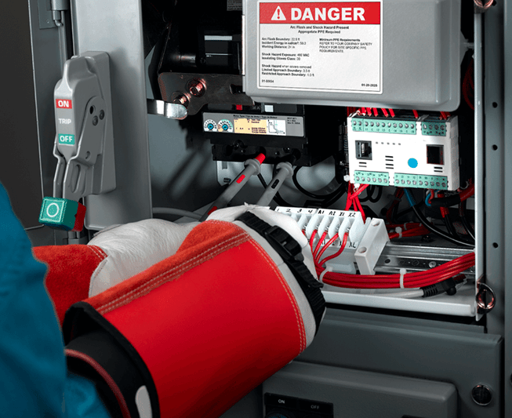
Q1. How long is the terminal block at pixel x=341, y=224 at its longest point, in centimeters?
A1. roughly 11 cm

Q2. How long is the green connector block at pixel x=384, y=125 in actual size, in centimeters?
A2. roughly 6 cm

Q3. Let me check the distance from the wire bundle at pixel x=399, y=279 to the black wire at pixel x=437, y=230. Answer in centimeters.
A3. roughly 12 cm

